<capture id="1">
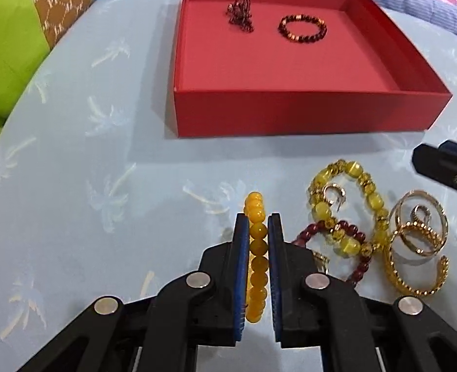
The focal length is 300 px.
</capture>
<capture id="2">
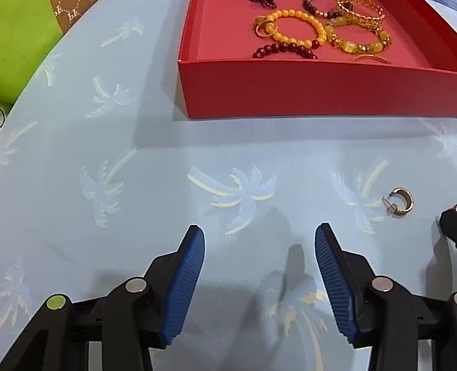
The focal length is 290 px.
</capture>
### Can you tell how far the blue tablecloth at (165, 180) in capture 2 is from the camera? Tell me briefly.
Approximately 6.5 in.

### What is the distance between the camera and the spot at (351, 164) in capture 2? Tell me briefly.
6.6 in or so.

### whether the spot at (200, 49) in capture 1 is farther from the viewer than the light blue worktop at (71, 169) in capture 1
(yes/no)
yes

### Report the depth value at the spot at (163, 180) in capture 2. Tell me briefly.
I'd say 6.5 in.

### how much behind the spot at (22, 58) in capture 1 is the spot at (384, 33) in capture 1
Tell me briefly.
Around 1.7 in, I think.

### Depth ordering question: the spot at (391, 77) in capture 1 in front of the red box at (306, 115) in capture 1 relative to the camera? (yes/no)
no

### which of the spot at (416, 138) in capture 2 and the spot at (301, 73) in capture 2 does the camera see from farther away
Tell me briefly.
Farther: the spot at (416, 138) in capture 2

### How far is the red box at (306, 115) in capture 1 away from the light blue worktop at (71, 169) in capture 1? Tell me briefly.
About 7.2 in, straight-line.

